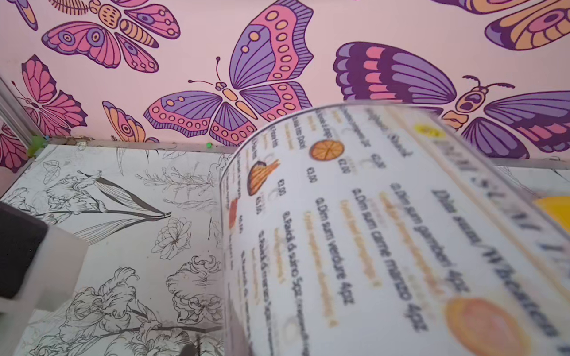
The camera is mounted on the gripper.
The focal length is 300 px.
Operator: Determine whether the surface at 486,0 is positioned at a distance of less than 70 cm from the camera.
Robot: yes
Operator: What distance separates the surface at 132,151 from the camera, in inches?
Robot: roughly 21 in
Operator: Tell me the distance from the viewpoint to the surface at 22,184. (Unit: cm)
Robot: roughly 49 cm
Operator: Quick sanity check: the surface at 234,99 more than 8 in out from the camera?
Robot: yes
